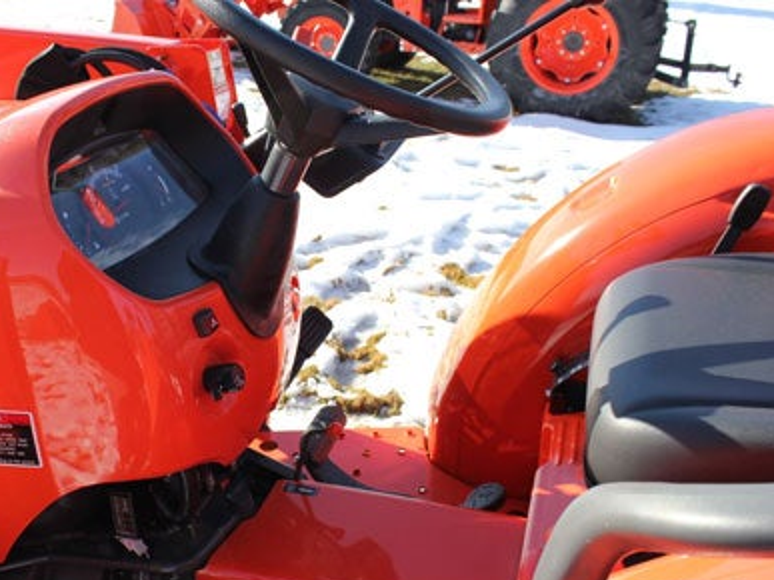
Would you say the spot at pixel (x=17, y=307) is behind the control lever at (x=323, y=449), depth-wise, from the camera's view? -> No.
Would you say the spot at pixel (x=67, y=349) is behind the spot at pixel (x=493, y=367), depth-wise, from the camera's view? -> No.
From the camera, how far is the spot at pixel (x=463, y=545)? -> The range from the camera to the spot at pixel (x=463, y=545) is 1.70 m.
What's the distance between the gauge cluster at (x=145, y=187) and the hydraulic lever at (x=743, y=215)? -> Measured point to point, the gauge cluster at (x=145, y=187) and the hydraulic lever at (x=743, y=215) are 0.68 m apart.
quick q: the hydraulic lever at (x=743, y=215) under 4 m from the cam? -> Yes.
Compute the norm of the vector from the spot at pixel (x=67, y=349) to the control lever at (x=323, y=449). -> In the real scene, the spot at pixel (x=67, y=349) and the control lever at (x=323, y=449) are separated by 0.46 m, point to point.
